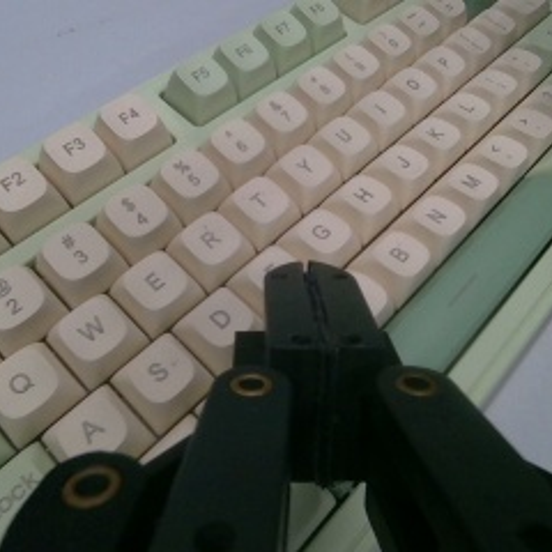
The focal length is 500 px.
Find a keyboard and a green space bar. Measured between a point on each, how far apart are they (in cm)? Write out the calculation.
Keyboard: at (412, 143), depth: about 16.1 cm
Green space bar: at (454, 304), depth: about 12.9 cm
Difference in the image plane: about 5.0 cm
Depth difference = 16.1 - 12.9 = 3.2 cm
Straight-line distance = sqrt(difference in the image plane^2 + depth difference^2) = sqrt(5.0^2 + 3.2^2) = 5.9 cm
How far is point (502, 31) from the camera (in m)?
0.194
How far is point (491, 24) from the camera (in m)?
0.195
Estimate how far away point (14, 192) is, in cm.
13.1
